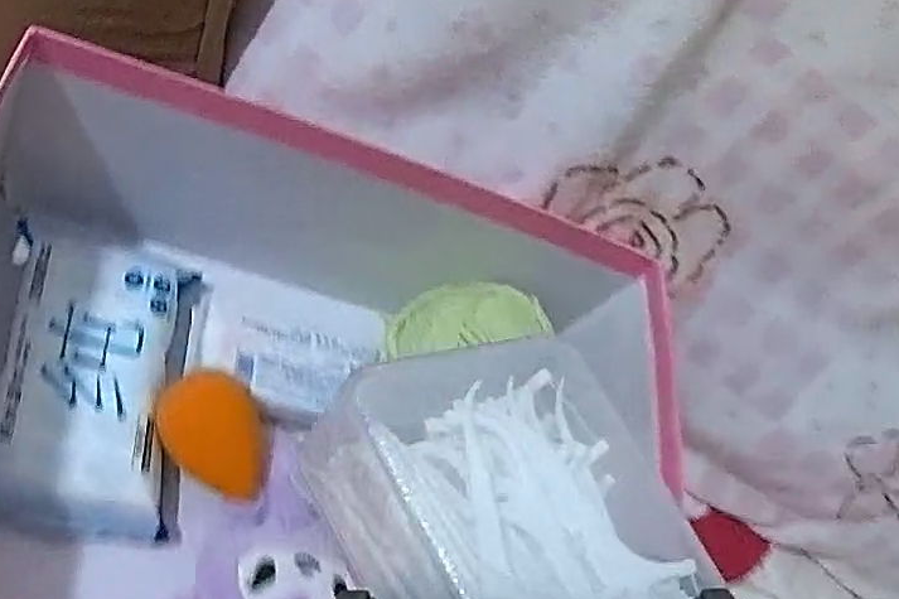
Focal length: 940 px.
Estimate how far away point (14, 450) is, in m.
0.31
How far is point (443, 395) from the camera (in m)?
0.18
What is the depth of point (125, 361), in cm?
34.3
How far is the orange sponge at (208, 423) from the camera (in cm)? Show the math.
True size ≈ 5.3 cm
Endpoints: (184, 375), (246, 499)
Apparent size = √((246 - 184)² + (499 - 375)²) = 139 px
Distance from the camera = focal length × true size / apparent size = 940 × 5.3 / 139 = 35.8 cm
